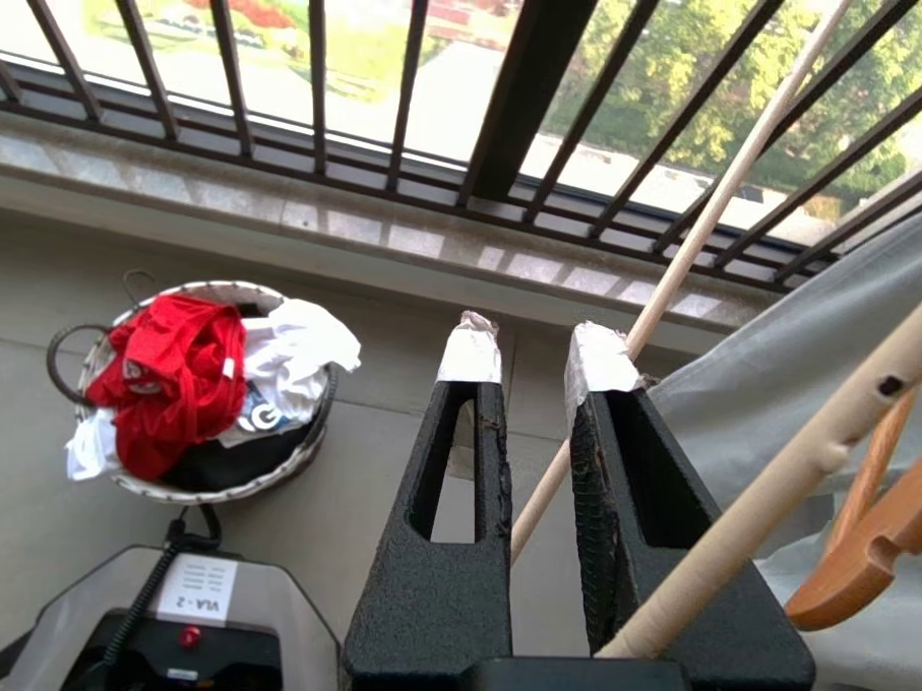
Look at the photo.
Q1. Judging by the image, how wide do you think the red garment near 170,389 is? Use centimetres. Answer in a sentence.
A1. In reality, the red garment near 170,389 is 21.7 cm wide.

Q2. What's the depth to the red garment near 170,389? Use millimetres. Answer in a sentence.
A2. The distance between the lens and the red garment near 170,389 is 906 mm.

